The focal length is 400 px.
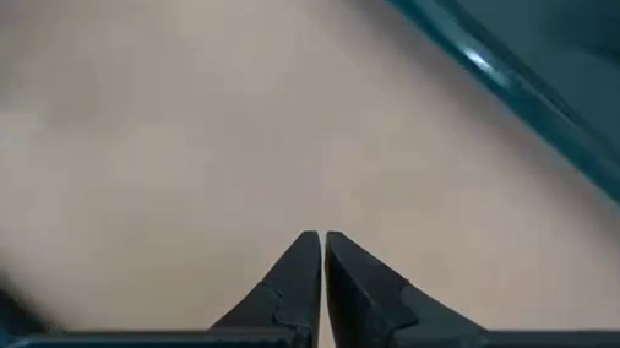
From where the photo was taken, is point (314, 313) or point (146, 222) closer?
point (314, 313)

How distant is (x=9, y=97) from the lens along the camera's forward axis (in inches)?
6.46

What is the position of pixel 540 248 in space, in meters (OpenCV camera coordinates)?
(0.105, 0.034, 0.185)

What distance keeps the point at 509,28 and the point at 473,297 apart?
0.118 metres

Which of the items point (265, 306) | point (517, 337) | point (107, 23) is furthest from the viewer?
point (107, 23)

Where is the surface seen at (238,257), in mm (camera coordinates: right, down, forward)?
(-32, 38, 177)

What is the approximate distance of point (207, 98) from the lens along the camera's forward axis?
0.556 ft

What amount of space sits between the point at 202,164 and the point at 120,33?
2.58 inches

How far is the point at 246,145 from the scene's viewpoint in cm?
17.2

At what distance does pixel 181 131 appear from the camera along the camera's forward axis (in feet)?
0.558

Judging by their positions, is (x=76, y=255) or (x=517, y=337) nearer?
(x=517, y=337)

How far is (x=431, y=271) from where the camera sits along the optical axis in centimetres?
18.3

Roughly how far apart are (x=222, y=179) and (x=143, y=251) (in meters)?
0.049

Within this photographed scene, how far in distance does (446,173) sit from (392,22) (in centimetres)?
6.9

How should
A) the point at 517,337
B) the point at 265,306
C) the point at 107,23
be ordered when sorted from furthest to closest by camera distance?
the point at 107,23, the point at 265,306, the point at 517,337

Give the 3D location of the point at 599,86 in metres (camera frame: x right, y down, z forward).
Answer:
(0.124, -0.037, 0.176)

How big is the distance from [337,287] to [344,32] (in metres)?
0.120

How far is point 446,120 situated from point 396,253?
63 mm

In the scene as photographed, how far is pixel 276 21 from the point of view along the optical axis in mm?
168

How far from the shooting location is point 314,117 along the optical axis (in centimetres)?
17.3

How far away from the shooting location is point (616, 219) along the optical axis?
0.606 ft

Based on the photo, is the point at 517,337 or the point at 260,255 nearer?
the point at 517,337

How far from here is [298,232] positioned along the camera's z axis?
0.582 ft
